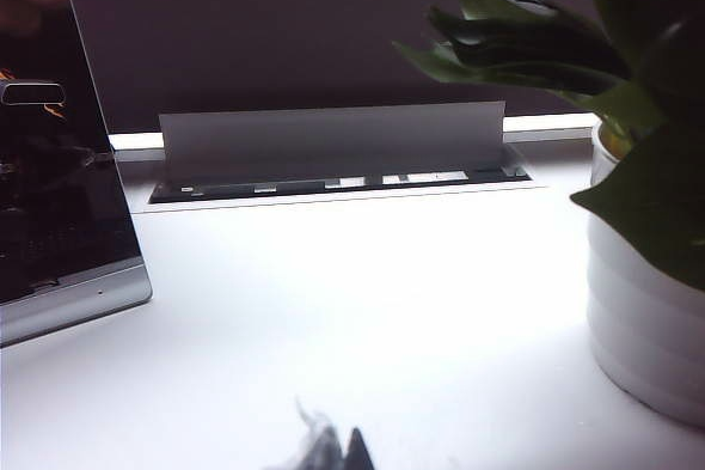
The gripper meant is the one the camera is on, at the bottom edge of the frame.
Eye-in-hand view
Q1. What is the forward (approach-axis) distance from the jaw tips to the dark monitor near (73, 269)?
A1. 223 millimeters

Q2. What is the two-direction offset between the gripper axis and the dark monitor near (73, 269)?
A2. 194 millimeters left, 108 millimeters down

